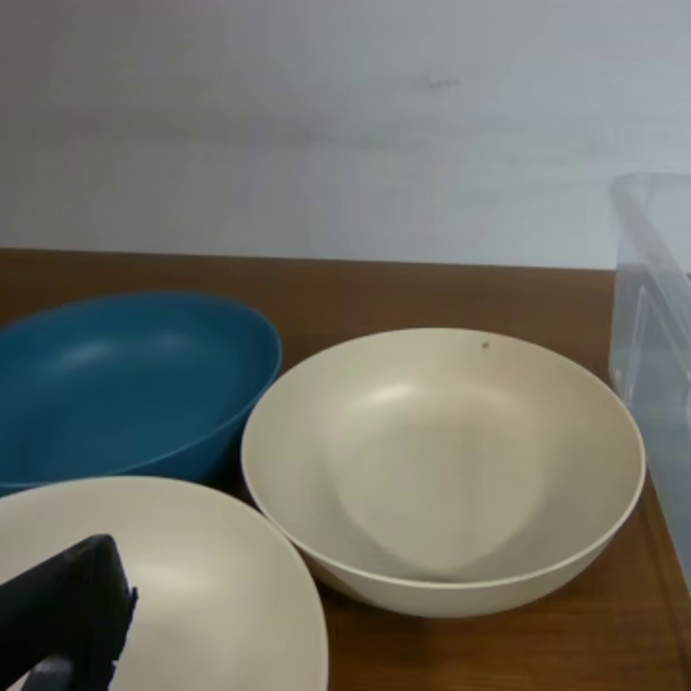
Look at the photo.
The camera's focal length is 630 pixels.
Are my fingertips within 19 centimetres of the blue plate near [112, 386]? Nope
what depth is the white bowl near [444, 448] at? ~37.5 centimetres
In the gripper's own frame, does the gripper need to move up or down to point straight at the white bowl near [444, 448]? Down
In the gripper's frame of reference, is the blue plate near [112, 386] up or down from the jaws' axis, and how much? Down 14.0 centimetres
